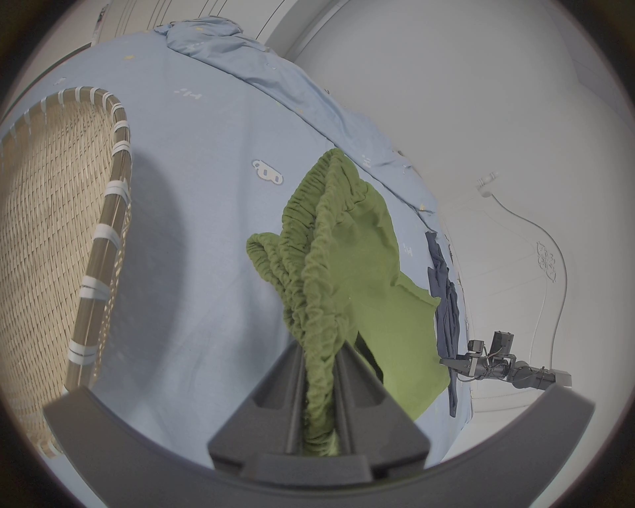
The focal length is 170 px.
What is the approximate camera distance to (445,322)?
465 millimetres

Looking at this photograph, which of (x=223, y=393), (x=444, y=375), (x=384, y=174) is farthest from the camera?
(x=384, y=174)

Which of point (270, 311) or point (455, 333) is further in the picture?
point (455, 333)

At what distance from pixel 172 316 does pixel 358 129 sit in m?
0.61

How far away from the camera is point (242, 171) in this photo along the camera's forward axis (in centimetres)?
20.1

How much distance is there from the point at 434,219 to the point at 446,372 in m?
0.68

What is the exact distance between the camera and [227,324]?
133 millimetres

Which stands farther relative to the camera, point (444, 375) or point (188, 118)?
point (444, 375)

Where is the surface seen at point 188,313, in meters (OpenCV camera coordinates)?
(-0.106, 0.049, 0.116)

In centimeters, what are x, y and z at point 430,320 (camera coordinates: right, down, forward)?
(27.1, 15.9, 35.0)

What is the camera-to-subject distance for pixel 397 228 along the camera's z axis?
0.46 metres

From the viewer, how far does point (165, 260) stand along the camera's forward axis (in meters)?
0.12

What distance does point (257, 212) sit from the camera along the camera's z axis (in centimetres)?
19.5

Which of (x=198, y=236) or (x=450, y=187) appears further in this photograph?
(x=450, y=187)

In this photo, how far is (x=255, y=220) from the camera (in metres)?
0.19

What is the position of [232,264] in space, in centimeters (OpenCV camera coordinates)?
(-8.2, 1.0, 15.6)

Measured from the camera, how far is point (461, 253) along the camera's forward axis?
900 mm

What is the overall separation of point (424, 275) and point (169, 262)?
593 millimetres

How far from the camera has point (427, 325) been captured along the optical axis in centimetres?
33.4

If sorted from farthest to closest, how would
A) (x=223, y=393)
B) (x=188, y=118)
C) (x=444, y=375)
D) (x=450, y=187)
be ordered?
(x=450, y=187) > (x=444, y=375) > (x=188, y=118) > (x=223, y=393)

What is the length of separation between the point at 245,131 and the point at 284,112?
171 millimetres

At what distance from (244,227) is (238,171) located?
0.274ft

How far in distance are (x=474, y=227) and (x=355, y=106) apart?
1.24 m
